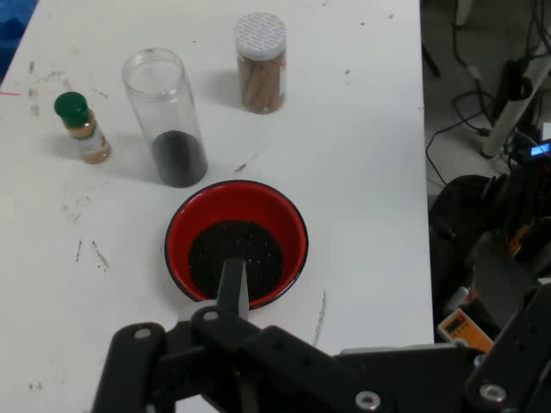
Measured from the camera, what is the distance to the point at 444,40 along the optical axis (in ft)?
4.96

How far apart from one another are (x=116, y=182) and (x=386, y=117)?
36.8 cm

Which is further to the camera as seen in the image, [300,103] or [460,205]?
[460,205]

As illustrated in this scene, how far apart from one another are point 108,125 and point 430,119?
973 millimetres

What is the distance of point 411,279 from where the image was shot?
60.3cm

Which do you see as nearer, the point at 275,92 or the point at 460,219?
the point at 275,92

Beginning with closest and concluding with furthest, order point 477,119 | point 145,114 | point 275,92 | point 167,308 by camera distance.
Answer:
point 145,114
point 167,308
point 275,92
point 477,119

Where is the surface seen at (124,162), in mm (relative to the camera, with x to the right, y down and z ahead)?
(-198, -57, 681)

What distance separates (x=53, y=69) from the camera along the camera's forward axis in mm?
756

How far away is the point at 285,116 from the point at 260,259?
8.81 inches

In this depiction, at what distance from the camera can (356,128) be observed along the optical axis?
70.4cm

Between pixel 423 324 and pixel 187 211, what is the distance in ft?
0.95

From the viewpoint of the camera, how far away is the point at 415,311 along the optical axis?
585mm

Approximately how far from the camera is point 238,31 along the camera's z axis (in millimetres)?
627

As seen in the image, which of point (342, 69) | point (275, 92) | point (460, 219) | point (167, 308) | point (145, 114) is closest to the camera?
point (145, 114)

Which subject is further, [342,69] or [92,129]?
[342,69]

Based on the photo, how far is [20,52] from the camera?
77.2cm

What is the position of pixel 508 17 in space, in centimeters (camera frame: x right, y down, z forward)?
(66.8, -54.4, 151.4)

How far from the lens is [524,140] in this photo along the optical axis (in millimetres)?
1283

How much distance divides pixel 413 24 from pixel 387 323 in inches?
18.40

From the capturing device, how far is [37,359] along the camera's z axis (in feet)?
1.84

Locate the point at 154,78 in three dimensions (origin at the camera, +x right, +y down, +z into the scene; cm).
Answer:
(-12.1, -12.7, 52.2)

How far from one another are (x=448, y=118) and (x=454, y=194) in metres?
0.35
